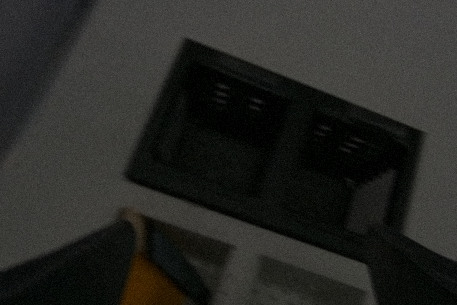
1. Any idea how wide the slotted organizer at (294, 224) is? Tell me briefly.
The physical width of the slotted organizer at (294, 224) comes out to 105 mm.
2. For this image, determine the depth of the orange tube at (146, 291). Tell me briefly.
From where the picture was taken, the orange tube at (146, 291) is about 254 mm away.
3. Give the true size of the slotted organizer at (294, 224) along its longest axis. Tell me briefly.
At full length, the slotted organizer at (294, 224) measures close to 182 mm.
